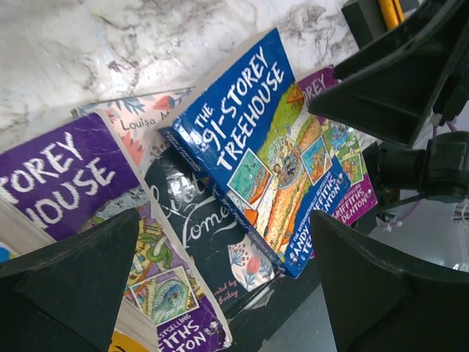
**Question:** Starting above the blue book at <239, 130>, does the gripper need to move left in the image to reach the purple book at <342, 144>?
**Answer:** No

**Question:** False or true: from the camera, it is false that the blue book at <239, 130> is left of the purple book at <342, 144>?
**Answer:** False

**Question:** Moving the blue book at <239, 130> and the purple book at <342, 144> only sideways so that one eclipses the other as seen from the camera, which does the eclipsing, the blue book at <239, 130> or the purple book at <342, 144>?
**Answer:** The blue book

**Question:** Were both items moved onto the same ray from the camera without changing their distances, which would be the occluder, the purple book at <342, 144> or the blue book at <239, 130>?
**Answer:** The blue book

